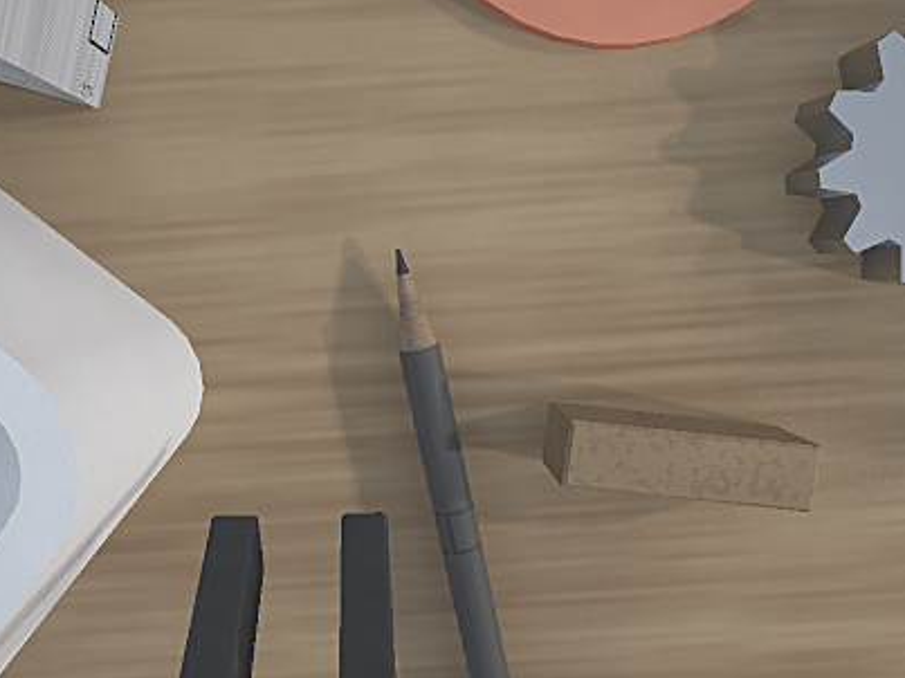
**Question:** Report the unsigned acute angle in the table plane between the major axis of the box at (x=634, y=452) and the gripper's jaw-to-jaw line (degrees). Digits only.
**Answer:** 7

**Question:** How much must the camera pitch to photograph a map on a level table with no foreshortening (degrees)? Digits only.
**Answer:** 8

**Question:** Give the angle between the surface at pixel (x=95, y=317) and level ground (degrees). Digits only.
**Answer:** 90

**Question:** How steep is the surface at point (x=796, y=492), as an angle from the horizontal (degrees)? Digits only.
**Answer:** 0

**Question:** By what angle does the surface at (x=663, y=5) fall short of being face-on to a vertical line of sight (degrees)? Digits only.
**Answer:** 0

